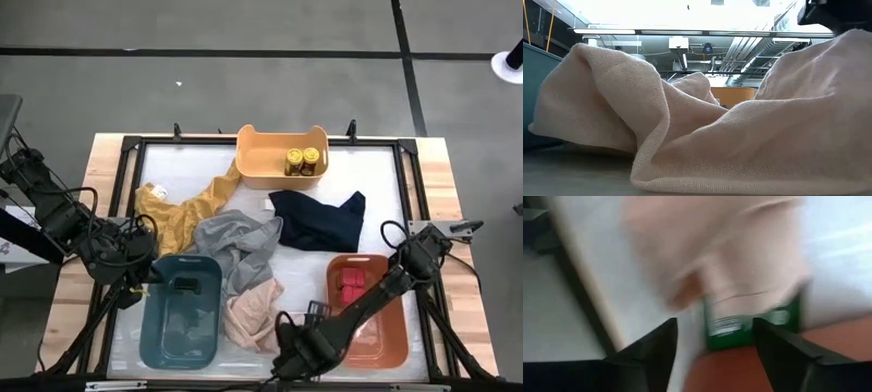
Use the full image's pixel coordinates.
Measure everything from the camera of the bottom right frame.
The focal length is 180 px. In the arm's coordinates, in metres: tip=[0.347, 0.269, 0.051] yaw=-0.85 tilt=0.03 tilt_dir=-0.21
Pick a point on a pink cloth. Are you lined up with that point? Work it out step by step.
Pink cloth: pixel (730, 245)
Going straight down, the gripper lands at: (709, 295)
Error right in the picture: about 0.016 m
Error up in the picture: about 0.044 m
Picture right, in the arm's axes = (cos(yaw), sin(yaw)) = (cos(-0.85), sin(-0.85)) = (0.660, -0.751)
Picture up, in the arm's axes = (-sin(yaw), cos(yaw)) = (0.751, 0.660)
Move = error right * picture right + error up * picture up = 0.016 * (0.660, -0.751) + 0.044 * (0.751, 0.660) = (0.044, 0.017) m
New position = tip + move = (0.347, 0.269) + (0.044, 0.017) = (0.391, 0.286) m
Distance to move = sqrt(0.044^2 + 0.017^2) = 0.047 m
Lined up (within 0.02 m)? 0.047 >= 0.02, so no
